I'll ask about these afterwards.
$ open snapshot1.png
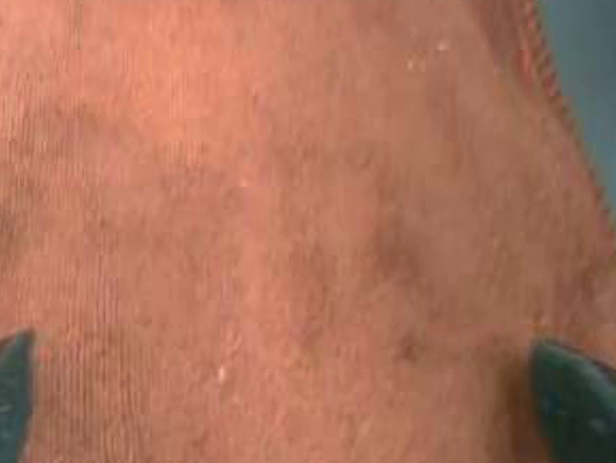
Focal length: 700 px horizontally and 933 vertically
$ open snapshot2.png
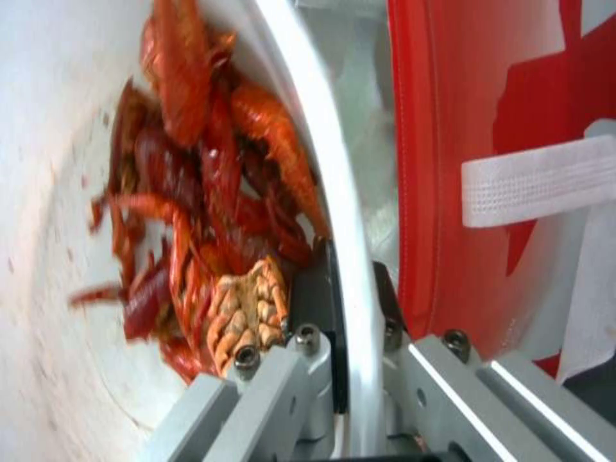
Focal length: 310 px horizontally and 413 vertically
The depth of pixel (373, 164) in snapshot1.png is 17.5 cm.
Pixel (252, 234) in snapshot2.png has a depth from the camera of 14.0 cm.
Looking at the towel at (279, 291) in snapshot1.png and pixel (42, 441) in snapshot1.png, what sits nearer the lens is pixel (42, 441) in snapshot1.png.
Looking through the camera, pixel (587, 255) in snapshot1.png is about 16.8 cm away.
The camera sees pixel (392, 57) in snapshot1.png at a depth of 19.5 cm.
